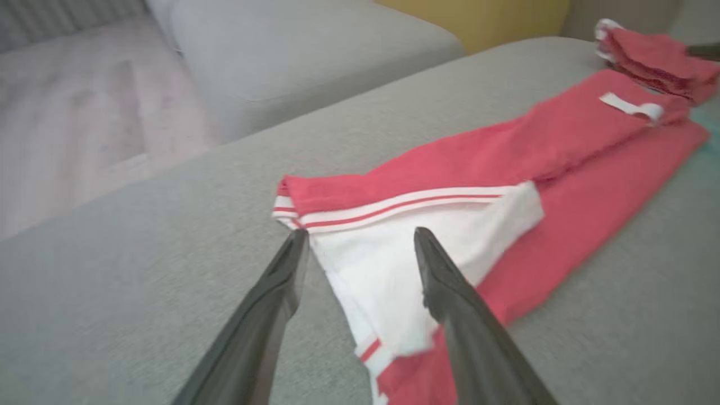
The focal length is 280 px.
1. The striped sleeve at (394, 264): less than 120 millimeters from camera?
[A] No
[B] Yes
[A]
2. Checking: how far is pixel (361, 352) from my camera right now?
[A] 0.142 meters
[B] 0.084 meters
[A]
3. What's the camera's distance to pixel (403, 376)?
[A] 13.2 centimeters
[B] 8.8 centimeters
[A]
